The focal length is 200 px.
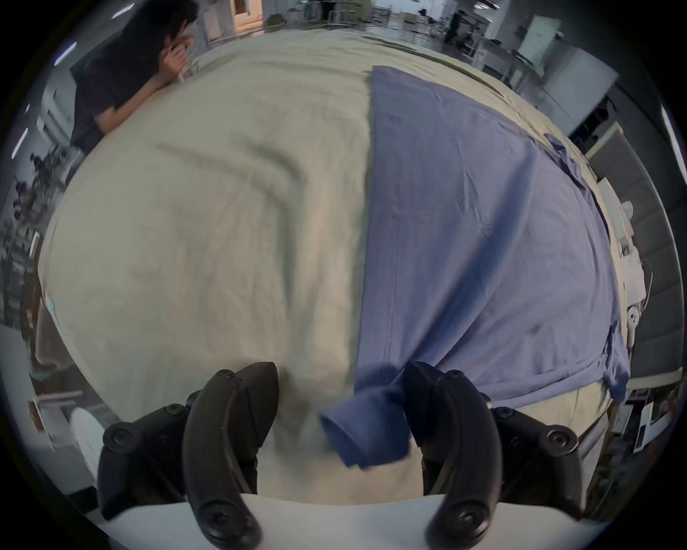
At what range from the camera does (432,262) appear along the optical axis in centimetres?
15.8

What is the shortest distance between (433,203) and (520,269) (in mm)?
119

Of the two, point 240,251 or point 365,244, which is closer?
point 240,251

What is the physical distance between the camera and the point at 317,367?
11.3 centimetres

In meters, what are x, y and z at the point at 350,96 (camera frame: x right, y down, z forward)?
(0.007, -0.194, 0.162)

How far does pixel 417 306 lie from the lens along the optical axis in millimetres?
148

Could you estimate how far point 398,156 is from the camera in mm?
184

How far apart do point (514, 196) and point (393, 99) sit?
0.188 meters

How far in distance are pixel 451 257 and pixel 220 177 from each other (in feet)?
0.647

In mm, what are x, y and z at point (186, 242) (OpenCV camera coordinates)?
(-106, -22, 110)

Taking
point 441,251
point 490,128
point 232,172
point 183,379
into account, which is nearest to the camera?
point 183,379

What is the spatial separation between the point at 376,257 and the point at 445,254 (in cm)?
6.1

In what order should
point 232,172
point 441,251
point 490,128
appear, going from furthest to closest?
1. point 490,128
2. point 441,251
3. point 232,172

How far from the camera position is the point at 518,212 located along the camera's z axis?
0.174 metres

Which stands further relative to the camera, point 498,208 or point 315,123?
point 498,208

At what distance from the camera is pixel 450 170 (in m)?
0.188

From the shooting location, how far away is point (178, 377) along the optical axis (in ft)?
0.307

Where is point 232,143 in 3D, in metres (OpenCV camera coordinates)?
(-0.095, -0.114, 0.133)

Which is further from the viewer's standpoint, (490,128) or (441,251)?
(490,128)

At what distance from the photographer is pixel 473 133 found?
216mm

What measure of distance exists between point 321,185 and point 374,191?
0.203 ft

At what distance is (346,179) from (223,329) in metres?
0.128

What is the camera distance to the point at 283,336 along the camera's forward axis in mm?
109
